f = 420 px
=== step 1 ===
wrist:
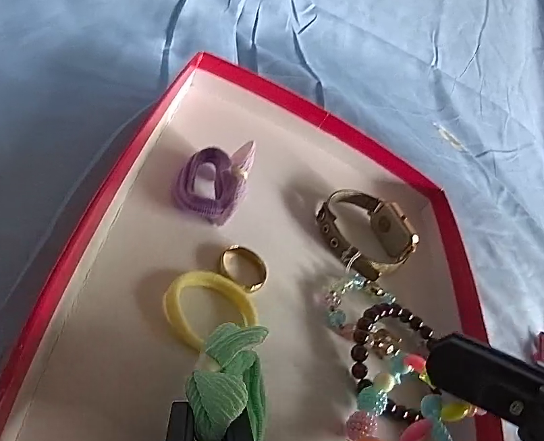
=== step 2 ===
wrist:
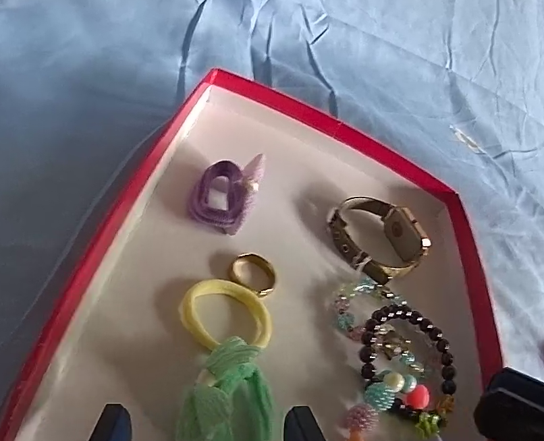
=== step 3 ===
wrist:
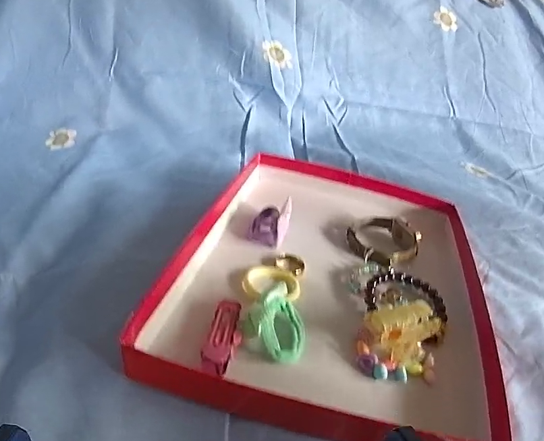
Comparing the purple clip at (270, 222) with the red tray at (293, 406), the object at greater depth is the purple clip.
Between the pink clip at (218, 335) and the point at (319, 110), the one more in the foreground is the pink clip at (218, 335).
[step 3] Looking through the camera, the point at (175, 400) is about 0.200 m away.
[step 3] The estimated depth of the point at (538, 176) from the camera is 0.559 m.
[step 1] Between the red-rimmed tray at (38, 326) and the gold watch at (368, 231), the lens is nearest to the red-rimmed tray.
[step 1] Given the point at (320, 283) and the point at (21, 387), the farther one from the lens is the point at (320, 283).
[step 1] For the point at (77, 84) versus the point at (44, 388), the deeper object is the point at (77, 84).
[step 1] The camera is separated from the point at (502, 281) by 0.320 m.
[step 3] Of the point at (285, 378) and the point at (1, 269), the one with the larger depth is the point at (1, 269).
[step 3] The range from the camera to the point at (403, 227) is 0.352 m.
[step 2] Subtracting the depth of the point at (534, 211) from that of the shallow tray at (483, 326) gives -0.189 m.
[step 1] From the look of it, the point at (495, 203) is 0.414 m from the camera.
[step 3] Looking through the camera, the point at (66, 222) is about 0.364 m away.
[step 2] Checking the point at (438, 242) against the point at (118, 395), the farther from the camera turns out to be the point at (438, 242).
